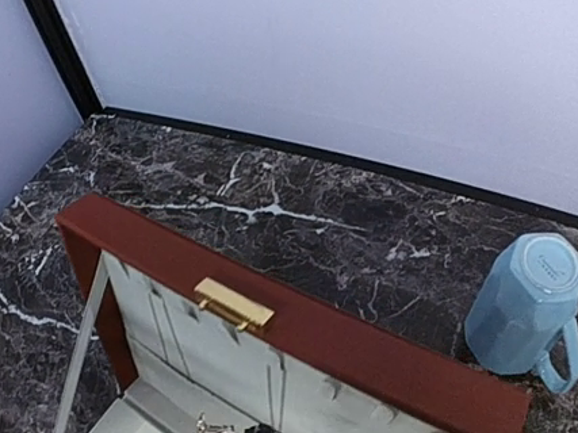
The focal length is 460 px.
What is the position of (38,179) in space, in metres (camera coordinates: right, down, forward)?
(-0.349, -0.052, 0.581)

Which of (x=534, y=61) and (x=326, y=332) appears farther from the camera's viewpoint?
(x=534, y=61)

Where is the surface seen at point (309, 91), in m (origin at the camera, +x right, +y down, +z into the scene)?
(0.024, -0.141, 0.513)

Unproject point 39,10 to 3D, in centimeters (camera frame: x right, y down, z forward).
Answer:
(-34.8, -29.6, 54.7)

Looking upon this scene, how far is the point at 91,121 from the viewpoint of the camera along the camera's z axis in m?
0.649

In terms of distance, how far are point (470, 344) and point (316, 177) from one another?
0.249 m

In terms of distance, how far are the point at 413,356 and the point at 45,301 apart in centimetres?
42.7

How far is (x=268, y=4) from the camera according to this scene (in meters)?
0.444

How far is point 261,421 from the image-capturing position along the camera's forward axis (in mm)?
253

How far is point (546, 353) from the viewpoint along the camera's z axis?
1.084 feet

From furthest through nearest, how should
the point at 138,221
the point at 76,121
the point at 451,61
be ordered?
the point at 76,121 → the point at 451,61 → the point at 138,221

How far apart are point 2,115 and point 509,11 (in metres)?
0.640

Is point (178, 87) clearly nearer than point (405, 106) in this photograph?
No

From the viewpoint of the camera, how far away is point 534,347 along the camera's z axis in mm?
314

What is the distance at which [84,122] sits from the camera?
652 millimetres

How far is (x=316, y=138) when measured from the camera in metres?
0.565

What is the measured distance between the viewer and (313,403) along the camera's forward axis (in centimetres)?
20.8

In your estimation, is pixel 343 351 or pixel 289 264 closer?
pixel 343 351

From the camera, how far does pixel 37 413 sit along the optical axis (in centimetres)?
36.7

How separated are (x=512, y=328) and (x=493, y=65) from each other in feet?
0.772

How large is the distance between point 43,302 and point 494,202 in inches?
19.82

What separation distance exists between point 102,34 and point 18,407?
492 mm

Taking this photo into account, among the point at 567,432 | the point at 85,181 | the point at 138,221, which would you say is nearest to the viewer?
the point at 138,221
